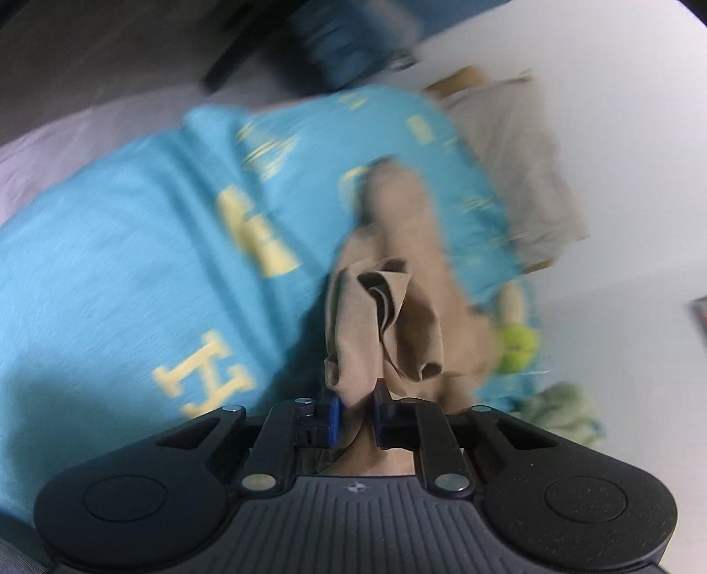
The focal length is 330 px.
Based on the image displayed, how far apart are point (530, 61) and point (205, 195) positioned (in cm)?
128.8

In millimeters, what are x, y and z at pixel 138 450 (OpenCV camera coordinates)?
(-52, 34, 61)

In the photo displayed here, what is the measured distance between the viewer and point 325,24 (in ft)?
2.283

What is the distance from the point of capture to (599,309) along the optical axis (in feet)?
3.805

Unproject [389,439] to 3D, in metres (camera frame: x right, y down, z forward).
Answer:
(0.012, 0.044, 0.105)

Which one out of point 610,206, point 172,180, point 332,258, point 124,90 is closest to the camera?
point 172,180

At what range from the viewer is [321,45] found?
754 mm

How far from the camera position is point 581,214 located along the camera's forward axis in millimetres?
1092

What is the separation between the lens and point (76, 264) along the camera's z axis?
0.127m

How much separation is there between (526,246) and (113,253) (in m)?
1.195

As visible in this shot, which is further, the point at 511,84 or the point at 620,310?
the point at 620,310

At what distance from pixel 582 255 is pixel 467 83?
0.871m

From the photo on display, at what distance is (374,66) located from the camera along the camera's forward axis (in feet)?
2.604

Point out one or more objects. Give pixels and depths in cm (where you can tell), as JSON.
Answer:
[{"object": "pale green cloth", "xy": [561, 411], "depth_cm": 50.5}, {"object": "turquoise cover", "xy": [133, 274], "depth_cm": 15.1}, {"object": "tan garment", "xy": [398, 309]}, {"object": "grey pillow", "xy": [517, 168], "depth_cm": 92.3}]

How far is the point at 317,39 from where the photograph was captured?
0.739 meters

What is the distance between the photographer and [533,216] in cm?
99.8

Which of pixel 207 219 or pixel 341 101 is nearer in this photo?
pixel 207 219

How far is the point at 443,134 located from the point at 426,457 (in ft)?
2.574
